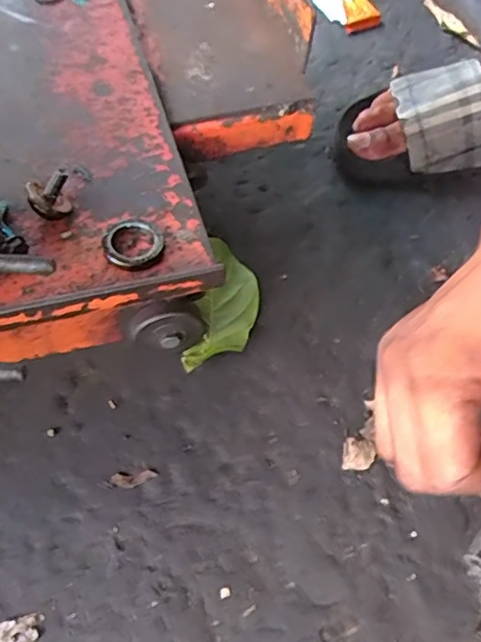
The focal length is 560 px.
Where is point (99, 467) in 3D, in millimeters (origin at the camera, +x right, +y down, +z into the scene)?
(-95, 99, 374)

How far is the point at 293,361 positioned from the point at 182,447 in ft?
0.350

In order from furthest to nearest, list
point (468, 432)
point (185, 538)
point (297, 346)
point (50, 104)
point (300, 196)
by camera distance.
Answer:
point (300, 196)
point (297, 346)
point (185, 538)
point (50, 104)
point (468, 432)

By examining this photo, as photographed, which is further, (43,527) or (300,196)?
(300,196)

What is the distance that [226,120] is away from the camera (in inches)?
12.74

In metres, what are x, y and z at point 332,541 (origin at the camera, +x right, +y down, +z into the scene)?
(0.059, 0.142, 0.350)

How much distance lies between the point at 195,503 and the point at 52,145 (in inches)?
9.02

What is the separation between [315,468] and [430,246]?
231mm

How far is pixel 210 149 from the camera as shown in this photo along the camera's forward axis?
1.101 ft

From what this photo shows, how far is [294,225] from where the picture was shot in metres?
0.501

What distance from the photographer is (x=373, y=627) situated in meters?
0.321

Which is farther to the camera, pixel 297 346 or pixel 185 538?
pixel 297 346

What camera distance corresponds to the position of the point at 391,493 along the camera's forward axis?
370 millimetres

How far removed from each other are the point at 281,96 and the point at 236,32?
63mm

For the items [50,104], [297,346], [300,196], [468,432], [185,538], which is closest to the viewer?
[468,432]

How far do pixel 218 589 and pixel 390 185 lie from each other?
38.0 centimetres

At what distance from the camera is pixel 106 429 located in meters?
0.390

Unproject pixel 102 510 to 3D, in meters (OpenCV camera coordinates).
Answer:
(-0.090, 0.124, 0.359)

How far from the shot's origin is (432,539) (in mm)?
352

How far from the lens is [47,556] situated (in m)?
0.342

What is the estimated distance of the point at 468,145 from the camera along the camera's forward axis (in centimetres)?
51.3

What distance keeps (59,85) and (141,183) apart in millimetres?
88

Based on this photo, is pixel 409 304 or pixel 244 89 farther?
pixel 409 304
